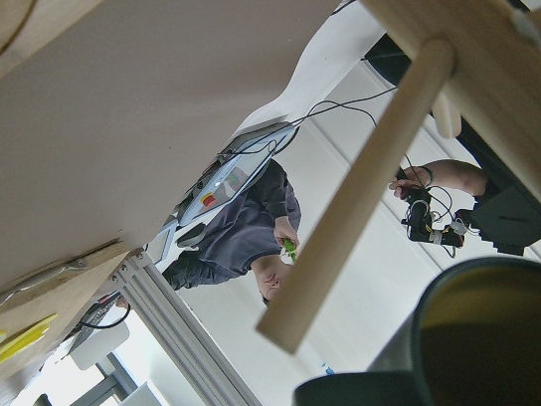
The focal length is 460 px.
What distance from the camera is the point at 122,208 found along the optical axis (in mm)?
459

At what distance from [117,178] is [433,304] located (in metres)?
0.306

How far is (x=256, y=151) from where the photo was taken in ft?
3.261

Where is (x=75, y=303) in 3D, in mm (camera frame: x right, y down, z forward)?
(-245, 125, 575)

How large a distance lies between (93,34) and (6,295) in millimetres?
298

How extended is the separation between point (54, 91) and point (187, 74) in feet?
0.343

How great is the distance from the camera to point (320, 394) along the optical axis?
0.352 ft

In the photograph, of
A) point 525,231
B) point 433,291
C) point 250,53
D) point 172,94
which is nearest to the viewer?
point 433,291

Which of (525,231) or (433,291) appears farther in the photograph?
(525,231)

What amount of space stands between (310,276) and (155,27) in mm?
203

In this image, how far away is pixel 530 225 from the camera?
0.954 meters

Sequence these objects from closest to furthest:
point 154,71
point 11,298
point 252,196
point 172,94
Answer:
1. point 154,71
2. point 172,94
3. point 11,298
4. point 252,196

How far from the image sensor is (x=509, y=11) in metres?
0.106

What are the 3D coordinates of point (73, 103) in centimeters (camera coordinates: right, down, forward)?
(-10.9, -5.4, 25.3)

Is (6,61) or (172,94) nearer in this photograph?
(6,61)

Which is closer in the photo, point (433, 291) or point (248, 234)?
point (433, 291)

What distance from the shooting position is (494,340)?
150 millimetres

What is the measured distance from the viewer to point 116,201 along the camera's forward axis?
1.405ft

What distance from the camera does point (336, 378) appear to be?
0.109 m

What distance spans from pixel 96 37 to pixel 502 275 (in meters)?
0.201

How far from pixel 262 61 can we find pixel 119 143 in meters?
0.139

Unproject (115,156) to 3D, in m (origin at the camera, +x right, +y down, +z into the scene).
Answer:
(-0.116, -0.035, 0.346)

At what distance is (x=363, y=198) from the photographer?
0.319 feet
